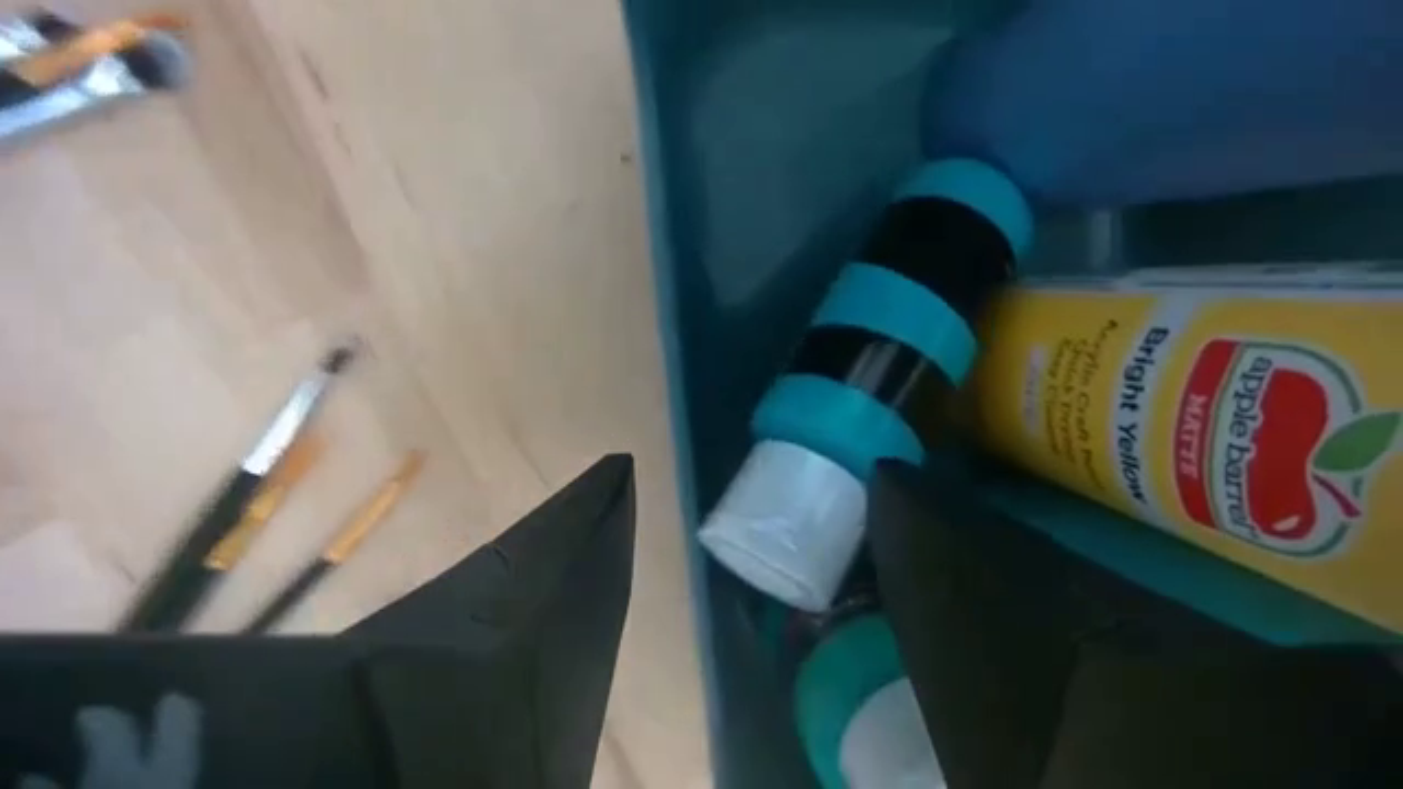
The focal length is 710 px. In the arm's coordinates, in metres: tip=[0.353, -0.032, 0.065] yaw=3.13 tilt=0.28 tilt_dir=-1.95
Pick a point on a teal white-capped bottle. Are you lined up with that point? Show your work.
Teal white-capped bottle: at (867, 406)
Going straight down, the gripper lands at: (743, 492)
Error right in the image ≈ 0.023 m
Error up in the image ≈ 0.015 m
Image right, in the arm's axes = (cos(yaw), sin(yaw)) = (cos(3.13), sin(3.13)) = (-1.000, 0.012)
Image up, in the arm's axes = (-sin(yaw), cos(yaw)) = (-0.012, -1.000)
Move = error right * image right + error up * image up = 0.023 * (-1.000, 0.012) + 0.015 * (-0.012, -1.000) = (-0.023, -0.015) m
New position = tip + move = (0.353, -0.032) + (-0.023, -0.015) = (0.330, -0.047) m
Length of the move = sqrt((-0.023)^2 + (-0.015)^2) = 0.027 m
Lined up (within 0.02 m)? 0.027 >= 0.02, so no
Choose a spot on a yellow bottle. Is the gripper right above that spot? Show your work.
Yellow bottle: at (1195, 428)
Going straight down, the gripper lands at: (743, 492)
Error right in the image ≈ 0.058 m
Error up in the image ≈ 0.016 m
Image right, in the arm's axes = (cos(yaw), sin(yaw)) = (cos(3.13), sin(3.13)) = (-1.000, 0.012)
Image up, in the arm's axes = (-sin(yaw), cos(yaw)) = (-0.012, -1.000)
Move = error right * image right + error up * image up = 0.058 * (-1.000, 0.012) + 0.016 * (-0.012, -1.000) = (-0.058, -0.015) m
New position = tip + move = (0.353, -0.032) + (-0.058, -0.015) = (0.295, -0.047) m
Length of the move = sqrt((-0.058)^2 + (-0.015)^2) = 0.060 m
Lined up (within 0.02 m)? 0.060 >= 0.02, so no
